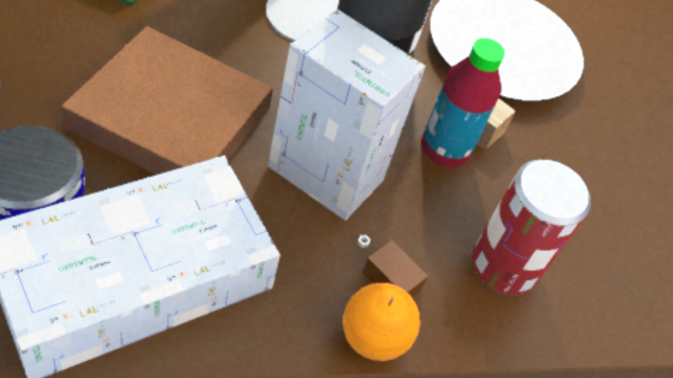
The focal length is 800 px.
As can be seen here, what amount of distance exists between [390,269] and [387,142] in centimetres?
10.9

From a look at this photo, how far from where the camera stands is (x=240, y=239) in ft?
2.099

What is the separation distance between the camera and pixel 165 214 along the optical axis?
64.2 centimetres

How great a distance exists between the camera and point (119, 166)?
0.728 m

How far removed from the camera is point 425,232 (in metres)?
0.743

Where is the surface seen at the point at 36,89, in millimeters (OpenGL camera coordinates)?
(-273, 91, -762)

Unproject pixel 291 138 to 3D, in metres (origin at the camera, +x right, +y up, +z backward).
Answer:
(-0.039, 0.045, -0.707)

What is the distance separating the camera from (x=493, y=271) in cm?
69.7

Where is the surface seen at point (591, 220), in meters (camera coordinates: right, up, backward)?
(0.256, -0.032, -0.788)

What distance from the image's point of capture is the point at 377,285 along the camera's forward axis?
64.2 cm

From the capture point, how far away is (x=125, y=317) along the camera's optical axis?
0.596 metres

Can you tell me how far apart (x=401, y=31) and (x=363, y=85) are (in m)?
0.075

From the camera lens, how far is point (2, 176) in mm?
660

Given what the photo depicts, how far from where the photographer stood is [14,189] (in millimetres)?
655
